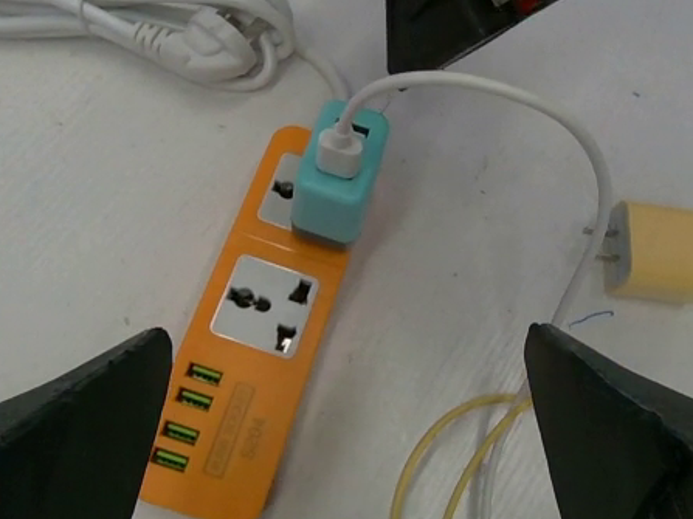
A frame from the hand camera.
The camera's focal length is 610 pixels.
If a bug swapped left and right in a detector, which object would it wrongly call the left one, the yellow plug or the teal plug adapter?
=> the yellow plug
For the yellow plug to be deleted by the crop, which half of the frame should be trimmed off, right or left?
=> right
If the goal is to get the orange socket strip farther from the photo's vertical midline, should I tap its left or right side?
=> right
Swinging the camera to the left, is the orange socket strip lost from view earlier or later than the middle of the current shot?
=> later
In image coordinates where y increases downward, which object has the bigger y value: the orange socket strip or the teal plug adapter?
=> the orange socket strip
